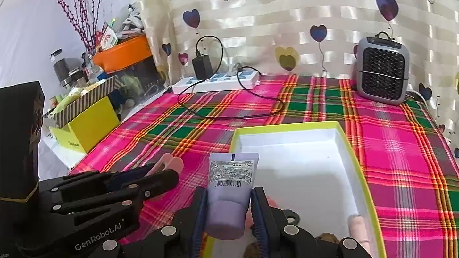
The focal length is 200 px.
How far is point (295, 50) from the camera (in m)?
0.450
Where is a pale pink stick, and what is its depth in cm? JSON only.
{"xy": [358, 226], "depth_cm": 14.3}
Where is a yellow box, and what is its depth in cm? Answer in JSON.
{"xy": [87, 127], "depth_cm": 41.7}
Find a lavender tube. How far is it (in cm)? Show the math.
Pixel: (230, 185)
Endpoints: (207, 194), (250, 197)
Size in the image = √((250 − 207)² + (197 − 194)²) = 43 px
Real size ≈ 2.5 cm
Depth = focal length × real size ÷ size in the image = 200 × 2.5 ÷ 43 = 11.6 cm
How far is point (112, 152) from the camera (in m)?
0.385
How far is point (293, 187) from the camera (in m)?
0.220
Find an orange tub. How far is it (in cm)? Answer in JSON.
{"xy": [123, 52], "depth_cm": 48.2}
